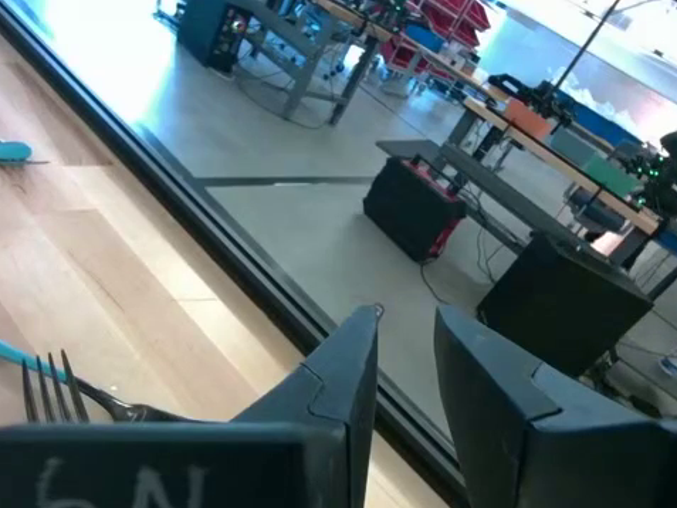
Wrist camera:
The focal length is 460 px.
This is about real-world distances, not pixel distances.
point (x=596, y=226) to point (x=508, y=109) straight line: 0.81 m
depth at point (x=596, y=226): 2.40 m
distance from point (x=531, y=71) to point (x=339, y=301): 3.77 m
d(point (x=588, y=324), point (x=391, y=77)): 4.57 m
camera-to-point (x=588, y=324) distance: 2.10 m
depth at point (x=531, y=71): 4.46 m
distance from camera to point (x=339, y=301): 1.93 m
